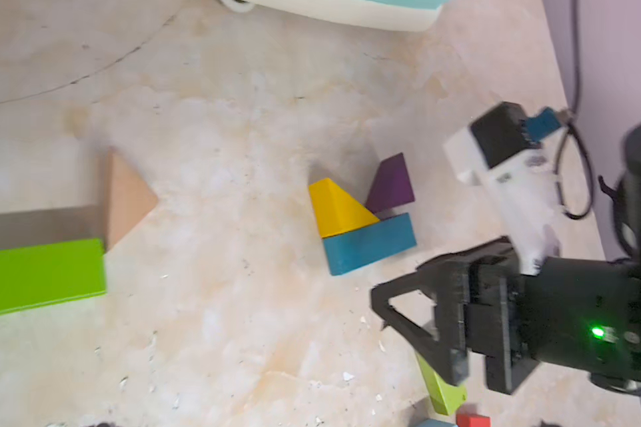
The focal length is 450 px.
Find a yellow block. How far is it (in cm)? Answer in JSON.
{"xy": [340, 215], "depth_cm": 33.8}
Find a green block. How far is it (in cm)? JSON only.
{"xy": [16, 279], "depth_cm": 21.6}
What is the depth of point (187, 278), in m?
0.292
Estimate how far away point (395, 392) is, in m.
0.371
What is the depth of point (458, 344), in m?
0.249
